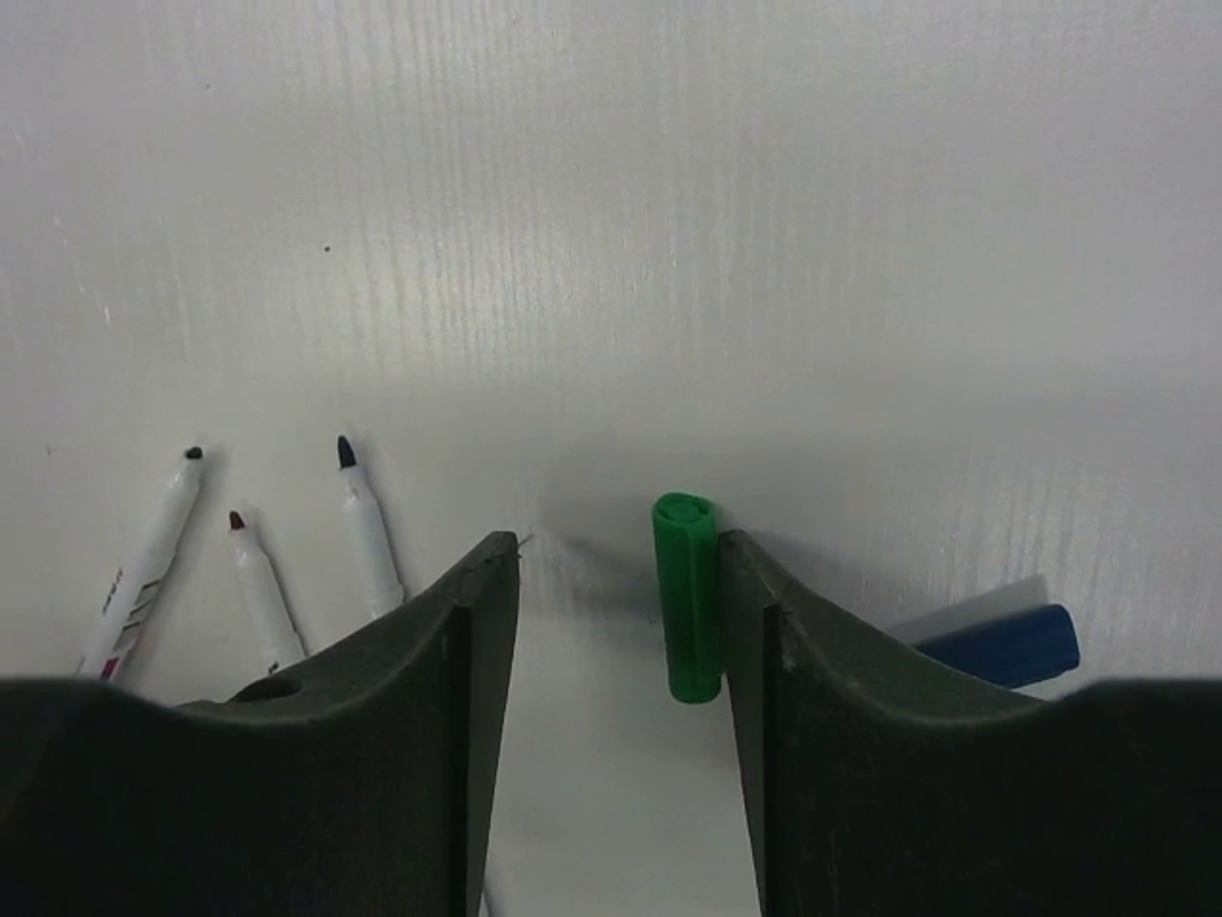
> So how long's the green cap (cm)?
I'd say 4.4 cm.
> What's the green cap's width (cm)?
About 1.1 cm across.
> Camera-to-pen at (138, 583) range (cm)?
19.1 cm from the camera.
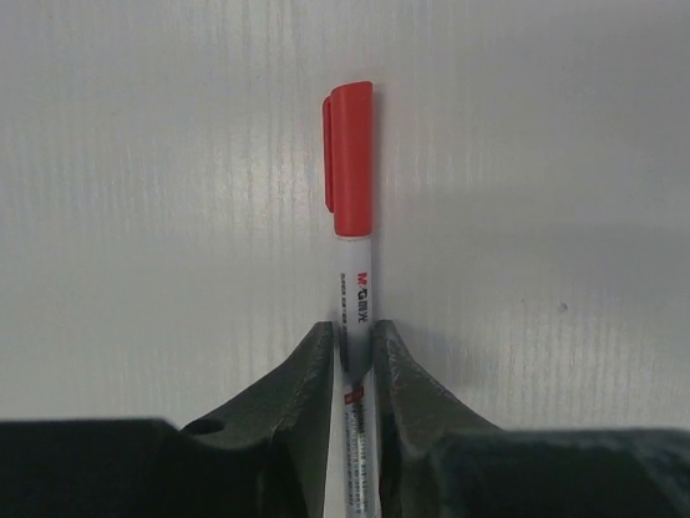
> So how long's the short red plastic cap at (348, 105) (cm)?
I'd say 4.0 cm.
> Camera-to-short red plastic cap at (348, 105) range (cm)?
12.7 cm from the camera.
